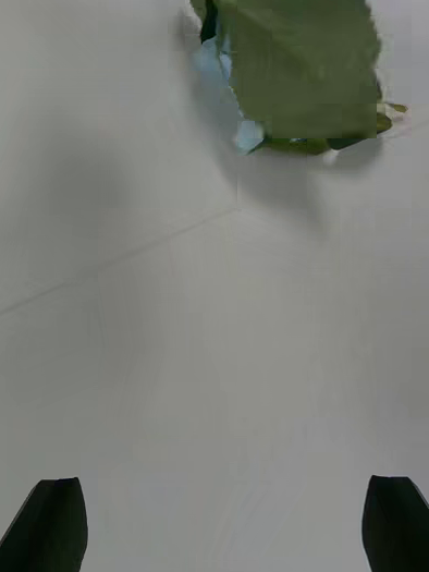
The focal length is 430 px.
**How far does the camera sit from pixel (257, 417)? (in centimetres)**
25.2 centimetres

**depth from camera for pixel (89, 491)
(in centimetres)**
25.2 centimetres

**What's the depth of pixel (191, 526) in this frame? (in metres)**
0.240 metres

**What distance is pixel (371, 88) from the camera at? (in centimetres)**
26.0 centimetres

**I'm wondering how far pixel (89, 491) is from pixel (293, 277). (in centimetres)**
17.8 centimetres

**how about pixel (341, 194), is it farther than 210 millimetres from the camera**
yes

